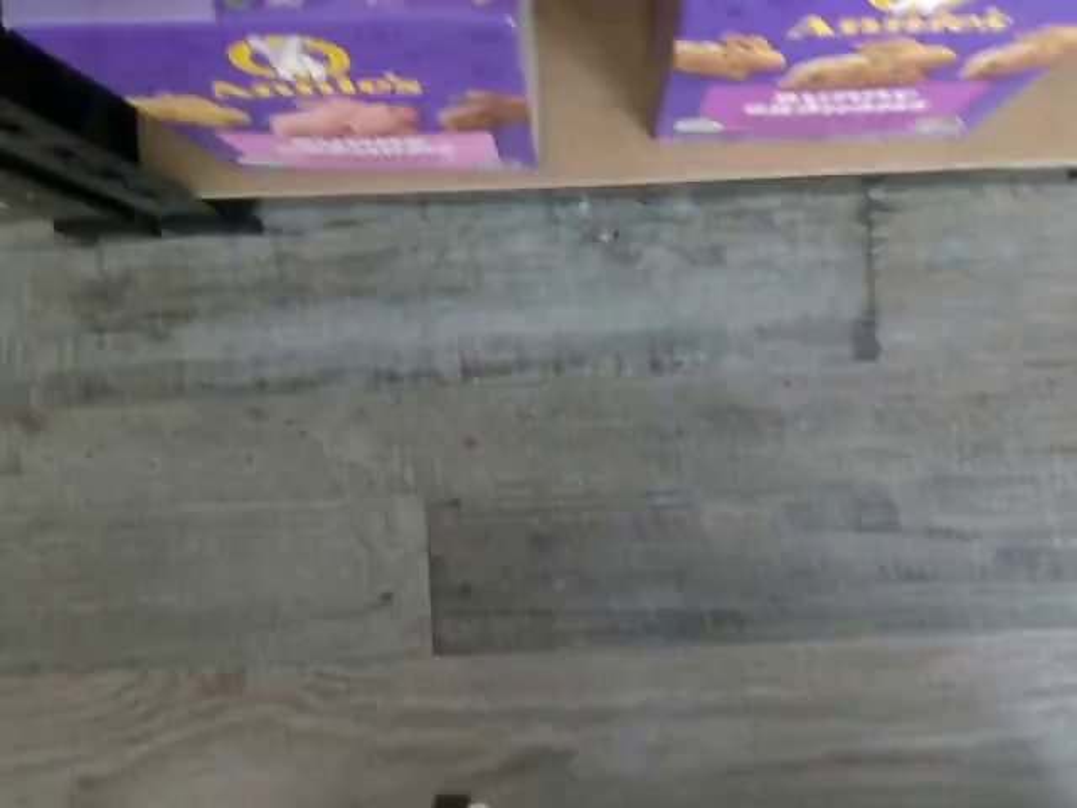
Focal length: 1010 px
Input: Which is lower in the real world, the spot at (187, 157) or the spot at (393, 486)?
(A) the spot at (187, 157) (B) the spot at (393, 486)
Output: B
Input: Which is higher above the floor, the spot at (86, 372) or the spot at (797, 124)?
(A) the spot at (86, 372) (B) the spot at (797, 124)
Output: B
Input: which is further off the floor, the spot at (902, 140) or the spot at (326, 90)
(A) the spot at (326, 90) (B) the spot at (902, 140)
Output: A
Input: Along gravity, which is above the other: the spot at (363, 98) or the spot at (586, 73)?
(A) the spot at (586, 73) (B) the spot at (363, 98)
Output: B
